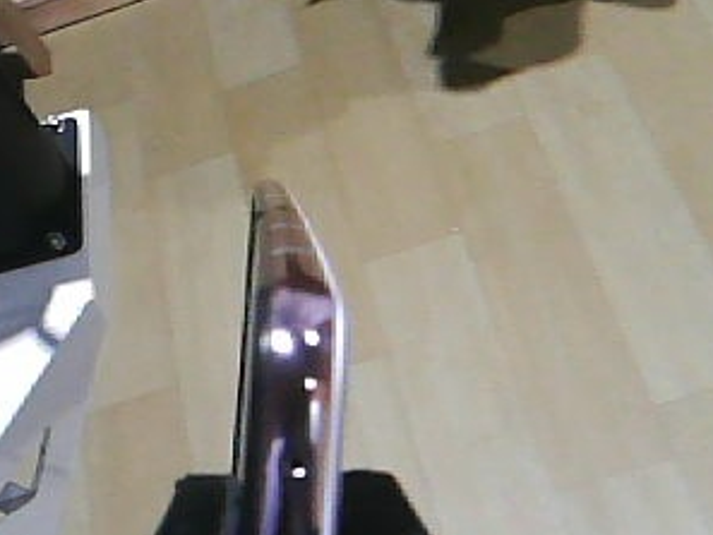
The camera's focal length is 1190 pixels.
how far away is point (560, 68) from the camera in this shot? 1.54 m
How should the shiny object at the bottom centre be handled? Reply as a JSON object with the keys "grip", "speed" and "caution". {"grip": "firm but gentle, with soft contact", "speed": "slow and steady", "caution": "the glossy surface may be slippery and could scratch, so avoid dropping or scraping it"}
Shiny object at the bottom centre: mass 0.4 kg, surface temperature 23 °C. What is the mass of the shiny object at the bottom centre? The shiny object has a mass of 0.4 kg.
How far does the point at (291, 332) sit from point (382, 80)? 1.50 m
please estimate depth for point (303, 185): 1.51 m
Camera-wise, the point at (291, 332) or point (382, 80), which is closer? the point at (291, 332)
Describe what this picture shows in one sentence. A shiny, purplish object with a smooth reflective surface is held upright at the bottom centre between dark gripper parts, above a light wood-patterned surface, with a grey and black item at the left edge.
